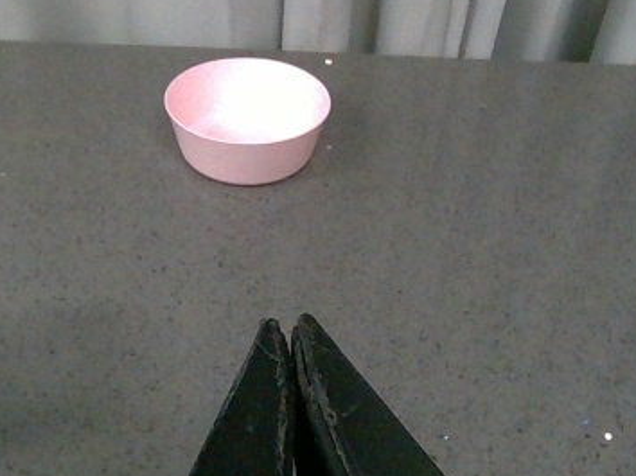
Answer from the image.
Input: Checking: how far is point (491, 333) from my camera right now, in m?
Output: 0.426 meters
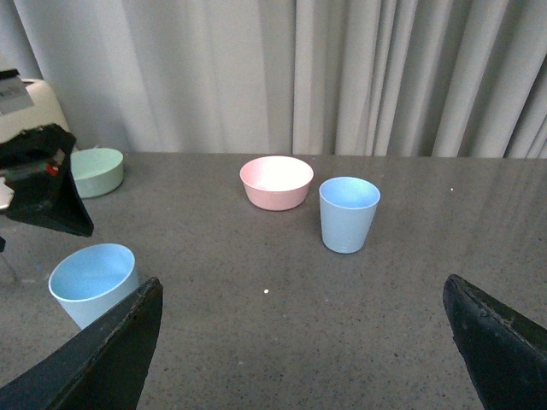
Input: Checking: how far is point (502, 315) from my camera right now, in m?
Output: 0.079 meters
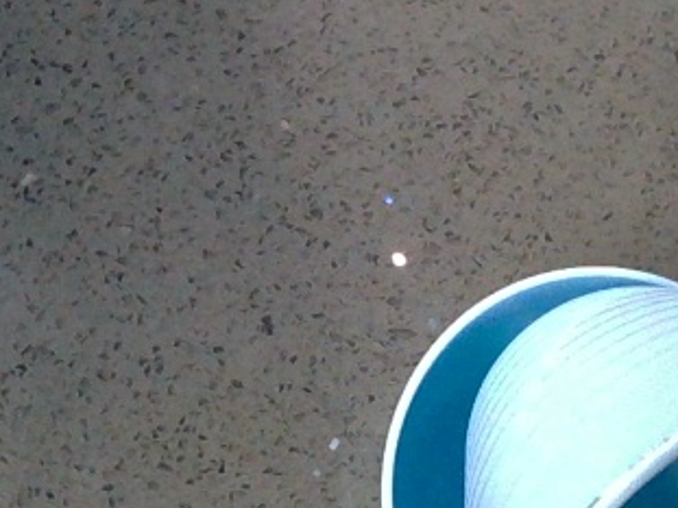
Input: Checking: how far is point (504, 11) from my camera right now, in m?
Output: 0.251 meters
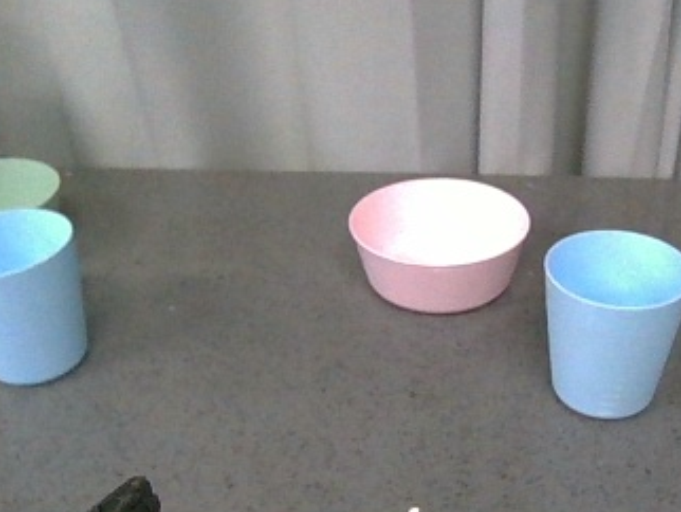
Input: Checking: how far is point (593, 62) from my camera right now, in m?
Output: 0.680 meters
